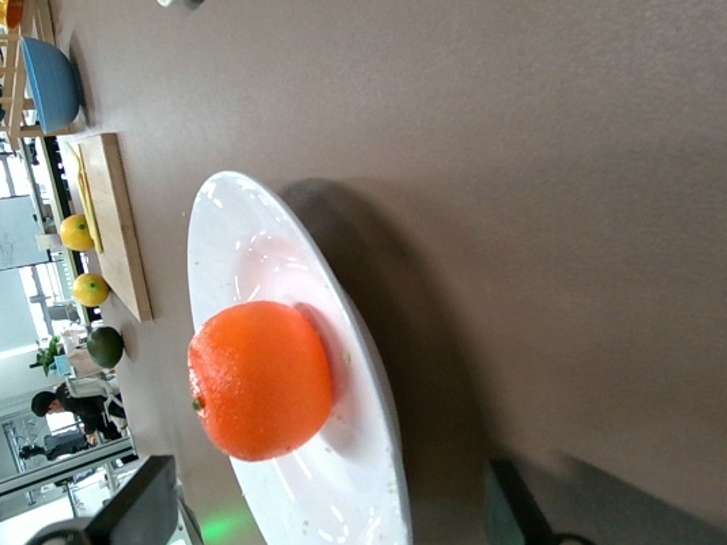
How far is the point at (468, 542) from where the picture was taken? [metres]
0.197 metres

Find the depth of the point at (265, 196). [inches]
7.8 inches

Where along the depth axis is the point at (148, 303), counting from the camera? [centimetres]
68.4 centimetres

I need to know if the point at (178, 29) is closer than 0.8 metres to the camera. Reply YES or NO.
YES

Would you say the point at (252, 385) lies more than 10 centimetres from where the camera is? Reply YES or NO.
YES

